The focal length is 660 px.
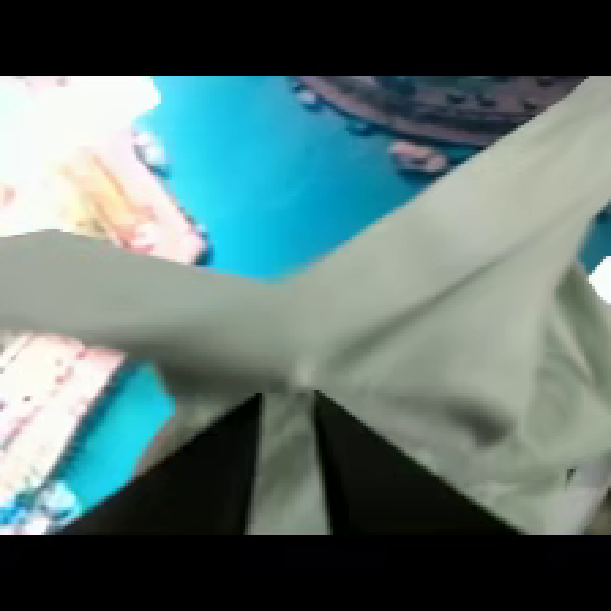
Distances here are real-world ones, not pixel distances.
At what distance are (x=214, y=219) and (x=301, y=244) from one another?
0.059m

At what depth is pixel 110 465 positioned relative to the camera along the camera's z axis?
0.323 meters

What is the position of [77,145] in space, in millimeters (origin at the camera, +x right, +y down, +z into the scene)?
(-103, -84, 324)

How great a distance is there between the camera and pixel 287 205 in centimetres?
39.1

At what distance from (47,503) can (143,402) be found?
65mm

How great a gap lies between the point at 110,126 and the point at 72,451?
0.163m

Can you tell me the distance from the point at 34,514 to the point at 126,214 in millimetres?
152

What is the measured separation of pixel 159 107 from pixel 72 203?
7.2 centimetres

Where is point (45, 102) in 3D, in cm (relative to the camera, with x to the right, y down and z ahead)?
(-11.6, -10.4, 31.8)

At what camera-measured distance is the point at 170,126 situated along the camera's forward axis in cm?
35.1

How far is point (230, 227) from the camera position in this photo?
369mm

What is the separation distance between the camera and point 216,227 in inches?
14.33

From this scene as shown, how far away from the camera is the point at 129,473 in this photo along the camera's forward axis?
32.9 centimetres

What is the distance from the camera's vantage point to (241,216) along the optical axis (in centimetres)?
37.3

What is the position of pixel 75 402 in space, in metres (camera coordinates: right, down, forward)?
(-0.101, 0.042, 0.316)

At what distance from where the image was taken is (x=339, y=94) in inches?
16.38

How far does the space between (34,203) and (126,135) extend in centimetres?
6.1

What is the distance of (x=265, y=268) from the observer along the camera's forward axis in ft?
1.247
